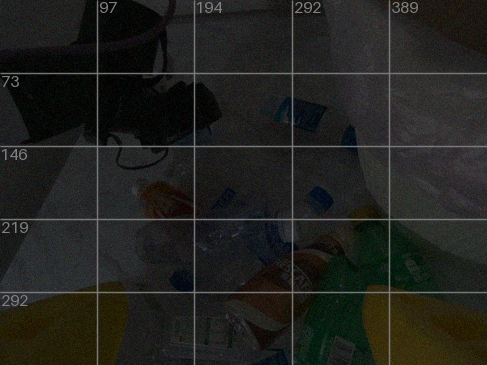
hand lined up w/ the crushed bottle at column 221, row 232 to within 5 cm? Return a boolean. false
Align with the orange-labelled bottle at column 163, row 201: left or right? left
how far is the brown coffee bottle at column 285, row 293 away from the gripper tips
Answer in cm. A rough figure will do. 20 cm
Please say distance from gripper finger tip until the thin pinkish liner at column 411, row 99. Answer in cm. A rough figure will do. 9 cm
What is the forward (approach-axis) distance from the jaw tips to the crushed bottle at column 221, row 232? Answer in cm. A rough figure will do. 19 cm
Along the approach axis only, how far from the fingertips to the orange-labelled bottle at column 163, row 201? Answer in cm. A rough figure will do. 29 cm
